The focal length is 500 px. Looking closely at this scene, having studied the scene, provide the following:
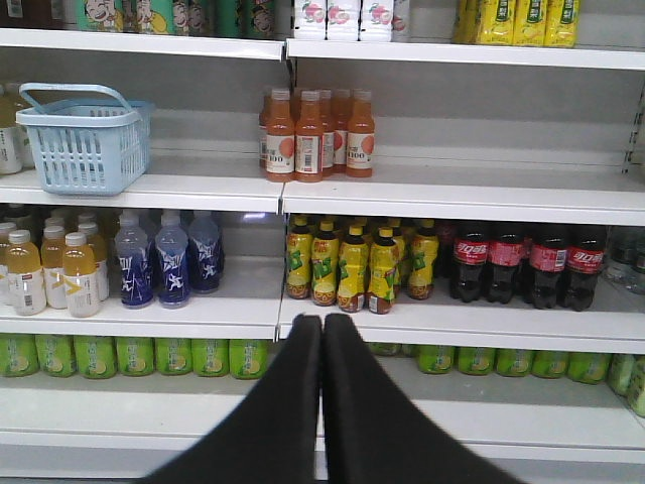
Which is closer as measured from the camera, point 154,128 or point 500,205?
point 500,205

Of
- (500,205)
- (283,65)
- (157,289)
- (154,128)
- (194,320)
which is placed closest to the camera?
(500,205)

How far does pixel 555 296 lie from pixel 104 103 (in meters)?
1.084

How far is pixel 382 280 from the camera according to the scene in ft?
3.271

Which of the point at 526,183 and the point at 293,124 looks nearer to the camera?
the point at 293,124

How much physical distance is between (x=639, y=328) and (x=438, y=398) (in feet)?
1.541

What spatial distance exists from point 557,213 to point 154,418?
3.271ft

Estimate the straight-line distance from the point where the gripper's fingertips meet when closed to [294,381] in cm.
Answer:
3.6

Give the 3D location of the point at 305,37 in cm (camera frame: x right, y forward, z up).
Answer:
(-2.4, 85.1, 32.4)

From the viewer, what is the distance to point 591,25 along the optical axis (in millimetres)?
1047

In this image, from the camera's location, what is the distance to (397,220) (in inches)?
40.07

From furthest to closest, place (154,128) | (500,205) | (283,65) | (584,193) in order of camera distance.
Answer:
(154,128) → (283,65) → (584,193) → (500,205)

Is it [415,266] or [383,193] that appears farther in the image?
[415,266]

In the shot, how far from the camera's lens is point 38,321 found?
1.107 meters

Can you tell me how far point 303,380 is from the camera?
0.085 meters

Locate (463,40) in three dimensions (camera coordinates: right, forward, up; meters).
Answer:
(0.278, 0.973, 0.364)

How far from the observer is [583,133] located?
114.1cm

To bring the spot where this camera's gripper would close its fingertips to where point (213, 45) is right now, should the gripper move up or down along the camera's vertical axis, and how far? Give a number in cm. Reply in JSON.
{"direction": "up", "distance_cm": 31.7}

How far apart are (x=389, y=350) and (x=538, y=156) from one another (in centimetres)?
57.4

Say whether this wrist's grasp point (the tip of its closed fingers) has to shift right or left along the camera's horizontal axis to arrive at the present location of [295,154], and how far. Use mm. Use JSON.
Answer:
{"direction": "left", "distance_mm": 47}

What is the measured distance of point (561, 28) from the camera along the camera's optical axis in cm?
85.7

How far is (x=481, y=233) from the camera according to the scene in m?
1.022

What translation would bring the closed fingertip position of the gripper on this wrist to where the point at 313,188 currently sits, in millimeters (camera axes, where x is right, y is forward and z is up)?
(-12, 825, 105)

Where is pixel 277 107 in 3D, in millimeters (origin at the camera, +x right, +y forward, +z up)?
(-80, 936, 226)

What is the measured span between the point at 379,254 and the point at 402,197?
0.128 m

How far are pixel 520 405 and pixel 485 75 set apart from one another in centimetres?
73.1

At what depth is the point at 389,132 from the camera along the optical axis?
1138 millimetres
